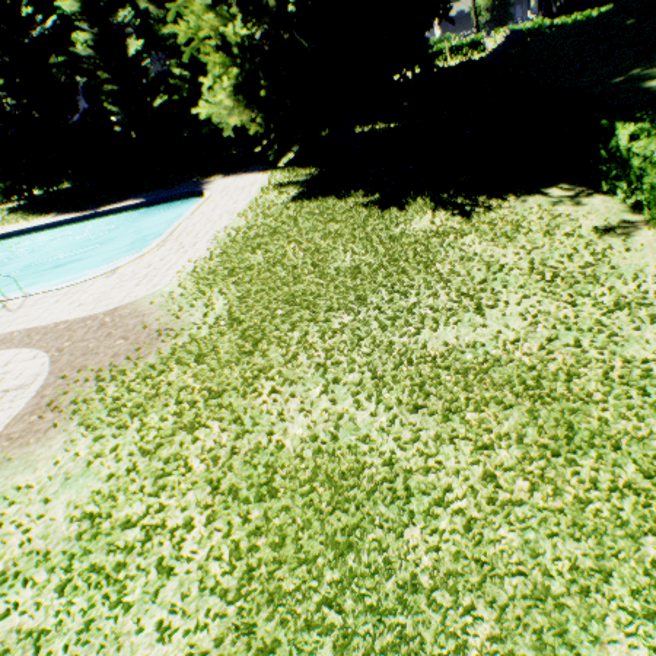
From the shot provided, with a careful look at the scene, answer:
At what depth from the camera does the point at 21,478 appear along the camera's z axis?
7.78 meters

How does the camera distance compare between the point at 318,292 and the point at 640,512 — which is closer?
the point at 640,512

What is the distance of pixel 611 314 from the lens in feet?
22.1

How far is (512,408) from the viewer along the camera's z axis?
19.3ft

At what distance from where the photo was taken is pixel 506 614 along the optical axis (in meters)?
4.01

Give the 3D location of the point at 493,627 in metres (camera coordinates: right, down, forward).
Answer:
(1.43, 2.54, 3.98)

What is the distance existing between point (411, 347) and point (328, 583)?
3838mm

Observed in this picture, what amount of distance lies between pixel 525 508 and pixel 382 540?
1.53 m

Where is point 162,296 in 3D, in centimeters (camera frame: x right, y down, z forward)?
(-412, -84, 1243)

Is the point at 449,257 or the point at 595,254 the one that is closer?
the point at 595,254

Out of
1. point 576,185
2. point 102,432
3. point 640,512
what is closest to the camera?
point 640,512

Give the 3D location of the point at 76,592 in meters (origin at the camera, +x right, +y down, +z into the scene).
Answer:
(-2.69, 2.87, 5.65)

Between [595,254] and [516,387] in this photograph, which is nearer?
[516,387]

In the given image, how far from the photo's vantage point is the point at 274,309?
10.1 m

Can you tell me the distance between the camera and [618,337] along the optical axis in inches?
251

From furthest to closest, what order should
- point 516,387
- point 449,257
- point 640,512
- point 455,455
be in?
point 449,257
point 516,387
point 455,455
point 640,512

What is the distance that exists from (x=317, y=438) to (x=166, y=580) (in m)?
2.26

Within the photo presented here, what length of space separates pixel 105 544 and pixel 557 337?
21.7 ft

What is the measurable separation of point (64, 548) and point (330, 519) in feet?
11.1

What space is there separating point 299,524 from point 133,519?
232cm

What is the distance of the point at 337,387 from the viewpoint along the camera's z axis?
24.1ft

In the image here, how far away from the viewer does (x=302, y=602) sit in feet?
15.5

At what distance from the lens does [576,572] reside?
405 cm
